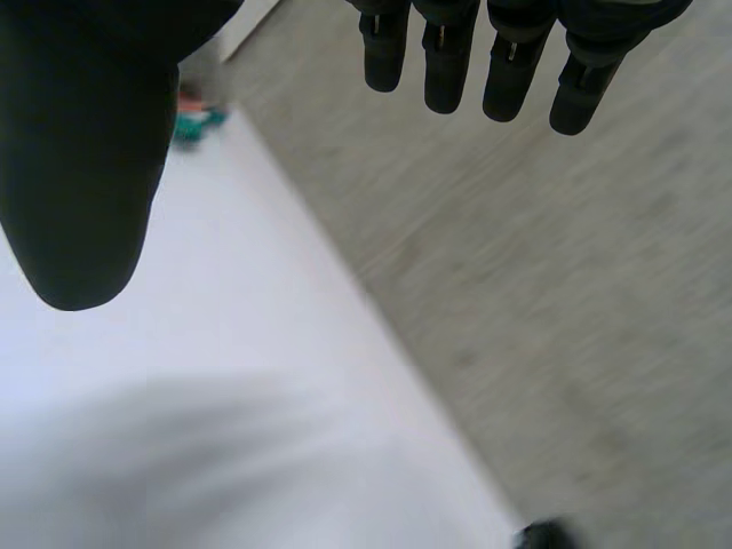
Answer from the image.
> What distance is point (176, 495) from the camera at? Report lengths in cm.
Roughly 22.3 centimetres from the viewpoint.
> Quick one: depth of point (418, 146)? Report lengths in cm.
I'd estimate 73.1 centimetres.
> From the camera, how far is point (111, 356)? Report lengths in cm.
24.9 centimetres from the camera.
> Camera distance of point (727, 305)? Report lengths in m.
It's roughly 0.519 metres from the lens.
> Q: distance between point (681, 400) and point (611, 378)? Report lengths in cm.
Just about 7.5 centimetres.
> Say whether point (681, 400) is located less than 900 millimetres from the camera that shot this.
Yes.
